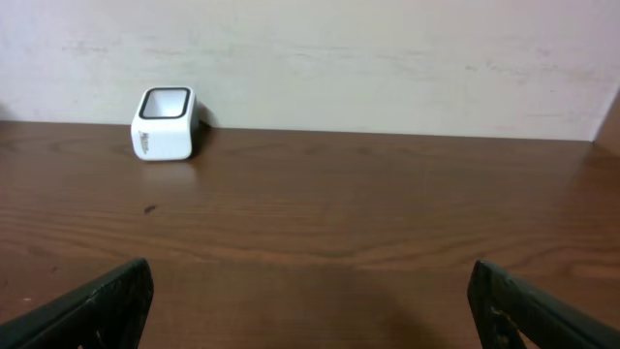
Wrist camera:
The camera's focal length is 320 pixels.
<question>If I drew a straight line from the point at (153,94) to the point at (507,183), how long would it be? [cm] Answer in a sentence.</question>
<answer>Between the point at (153,94) and the point at (507,183), the distance is 57.5 cm.</answer>
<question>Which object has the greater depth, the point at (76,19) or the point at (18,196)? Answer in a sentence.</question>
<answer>Between the point at (76,19) and the point at (18,196), the more distant from the lens is the point at (76,19).</answer>
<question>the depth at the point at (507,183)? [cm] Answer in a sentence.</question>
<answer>From the viewpoint of this photo, the point at (507,183) is 46.5 cm away.</answer>
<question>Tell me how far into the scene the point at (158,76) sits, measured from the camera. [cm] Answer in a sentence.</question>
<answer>The camera sees the point at (158,76) at a depth of 57.4 cm.</answer>
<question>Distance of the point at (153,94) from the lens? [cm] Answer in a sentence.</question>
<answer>Along the camera's viewing axis, the point at (153,94) is 52.0 cm out.</answer>
